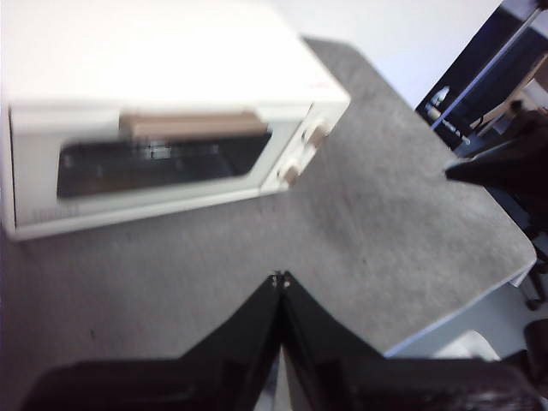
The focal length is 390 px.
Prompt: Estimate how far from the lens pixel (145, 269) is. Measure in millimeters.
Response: Roughly 445 mm from the viewpoint.

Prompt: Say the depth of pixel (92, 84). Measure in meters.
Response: Depth: 0.301 m.

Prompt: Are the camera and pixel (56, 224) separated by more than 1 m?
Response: no

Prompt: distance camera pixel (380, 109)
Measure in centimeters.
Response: The depth is 96.8 cm.

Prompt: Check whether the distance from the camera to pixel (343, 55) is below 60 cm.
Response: no

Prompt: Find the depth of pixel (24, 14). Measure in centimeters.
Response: It's about 31.9 cm away.

